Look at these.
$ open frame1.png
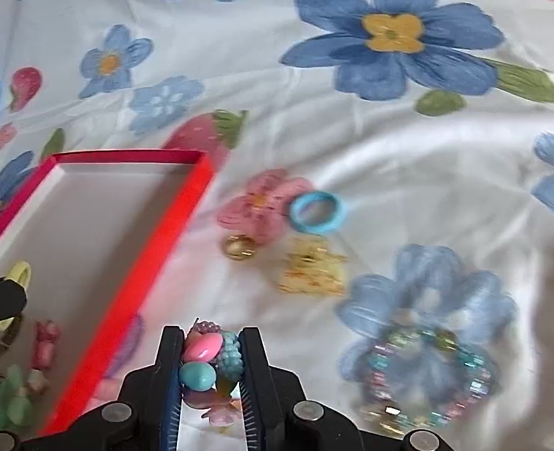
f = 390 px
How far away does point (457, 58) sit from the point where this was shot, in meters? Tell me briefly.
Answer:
In this image, the depth of point (457, 58) is roughly 0.372 metres.
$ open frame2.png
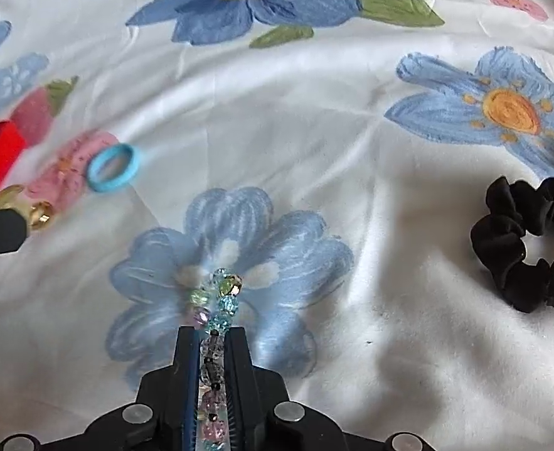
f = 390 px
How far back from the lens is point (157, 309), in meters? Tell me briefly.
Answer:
Measured from the camera, point (157, 309) is 0.158 metres away.
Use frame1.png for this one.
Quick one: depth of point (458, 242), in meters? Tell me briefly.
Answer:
The range from the camera to point (458, 242) is 0.229 metres.
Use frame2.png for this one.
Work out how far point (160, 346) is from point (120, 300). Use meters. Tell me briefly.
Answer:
Point (160, 346) and point (120, 300) are 0.033 metres apart.
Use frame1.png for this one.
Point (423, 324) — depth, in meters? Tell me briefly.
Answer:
Seen from the camera, point (423, 324) lies at a depth of 0.203 metres.
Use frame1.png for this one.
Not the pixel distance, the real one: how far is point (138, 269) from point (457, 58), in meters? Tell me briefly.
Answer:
In the real scene, point (138, 269) and point (457, 58) are separated by 0.392 metres, point to point.
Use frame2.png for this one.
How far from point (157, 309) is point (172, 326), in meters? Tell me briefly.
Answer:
The actual distance between point (172, 326) and point (157, 309) is close to 0.011 metres.
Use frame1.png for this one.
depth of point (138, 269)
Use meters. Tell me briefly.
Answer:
The camera sees point (138, 269) at a depth of 0.235 metres.
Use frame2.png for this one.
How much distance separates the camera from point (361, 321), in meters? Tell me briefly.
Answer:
The camera sees point (361, 321) at a depth of 0.140 metres.
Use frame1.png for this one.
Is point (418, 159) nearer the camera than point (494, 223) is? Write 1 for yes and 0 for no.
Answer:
0
